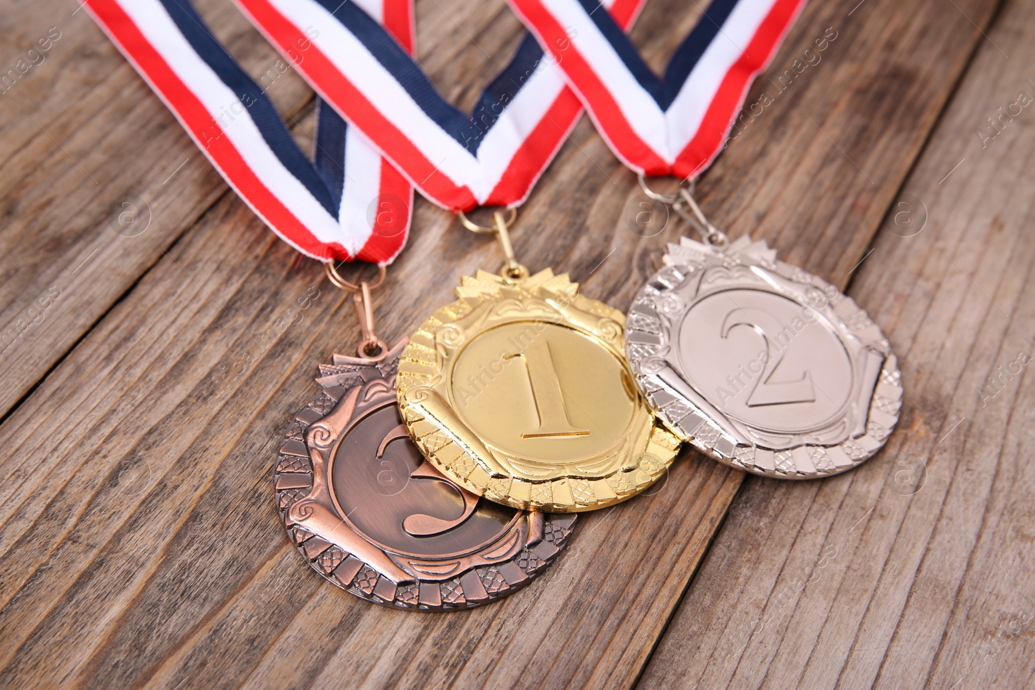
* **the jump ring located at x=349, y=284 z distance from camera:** 7.5 inches.
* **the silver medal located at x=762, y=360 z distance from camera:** 7.1 inches.
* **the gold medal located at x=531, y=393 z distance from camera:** 6.7 inches.
